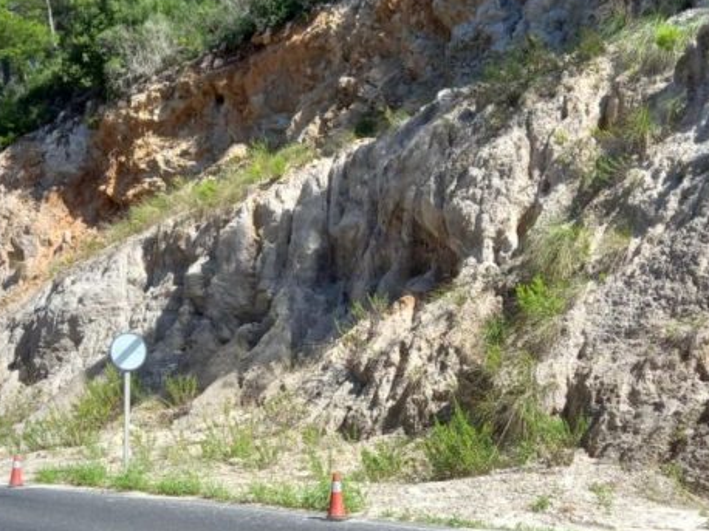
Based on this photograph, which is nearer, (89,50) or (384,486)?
(384,486)

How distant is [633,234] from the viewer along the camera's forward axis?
1290 centimetres

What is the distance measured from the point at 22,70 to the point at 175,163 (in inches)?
420

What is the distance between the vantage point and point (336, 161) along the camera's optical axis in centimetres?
1962

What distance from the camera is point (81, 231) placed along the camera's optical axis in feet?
93.7

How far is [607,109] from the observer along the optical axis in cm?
1512

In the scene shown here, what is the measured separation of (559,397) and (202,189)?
44.1 feet

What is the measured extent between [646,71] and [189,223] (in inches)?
438

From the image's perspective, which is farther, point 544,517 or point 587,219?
point 587,219

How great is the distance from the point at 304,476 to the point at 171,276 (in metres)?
9.98

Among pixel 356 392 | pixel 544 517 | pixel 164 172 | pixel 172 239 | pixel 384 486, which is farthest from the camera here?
pixel 164 172

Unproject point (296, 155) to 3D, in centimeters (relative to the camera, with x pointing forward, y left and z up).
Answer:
(2202, 125, 236)

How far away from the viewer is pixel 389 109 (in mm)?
21165

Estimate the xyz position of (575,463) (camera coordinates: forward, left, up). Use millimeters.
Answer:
(10610, -2330, -2095)

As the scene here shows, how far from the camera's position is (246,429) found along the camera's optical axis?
15561mm

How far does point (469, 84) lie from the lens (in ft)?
59.9

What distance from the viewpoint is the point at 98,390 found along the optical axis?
775 inches

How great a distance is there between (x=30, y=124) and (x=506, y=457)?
23696 mm

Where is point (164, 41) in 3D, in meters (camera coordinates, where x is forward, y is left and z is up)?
(27.38, 5.05, 5.97)

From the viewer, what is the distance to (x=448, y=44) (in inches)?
828

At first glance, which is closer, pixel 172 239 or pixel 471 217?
pixel 471 217

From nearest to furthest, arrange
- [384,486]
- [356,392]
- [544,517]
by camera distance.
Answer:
[544,517] → [384,486] → [356,392]

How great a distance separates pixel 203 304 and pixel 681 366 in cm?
1182
